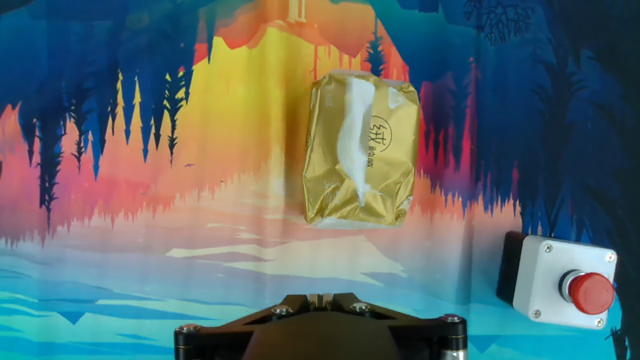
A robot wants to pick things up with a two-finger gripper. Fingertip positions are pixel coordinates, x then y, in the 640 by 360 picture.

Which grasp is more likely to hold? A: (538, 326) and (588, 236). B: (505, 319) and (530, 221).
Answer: A

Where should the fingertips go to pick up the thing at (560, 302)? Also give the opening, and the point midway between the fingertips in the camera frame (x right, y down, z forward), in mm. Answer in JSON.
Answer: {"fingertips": [[555, 332], [573, 234]], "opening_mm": 87, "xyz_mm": [209, 84, 393]}

